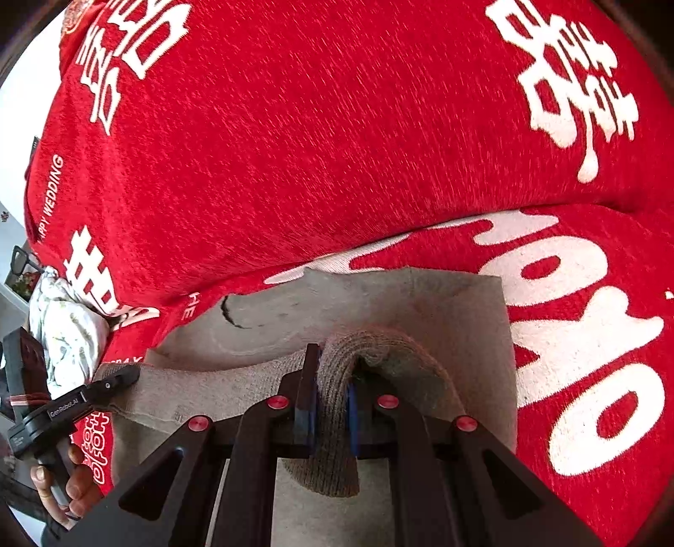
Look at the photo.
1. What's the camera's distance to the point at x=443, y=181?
6.8 inches
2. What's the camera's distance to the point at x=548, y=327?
5.2 inches
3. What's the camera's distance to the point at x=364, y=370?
4.0 inches
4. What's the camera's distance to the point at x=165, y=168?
7.9 inches
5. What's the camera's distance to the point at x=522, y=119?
4.7 inches
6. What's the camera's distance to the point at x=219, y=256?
10.3 inches
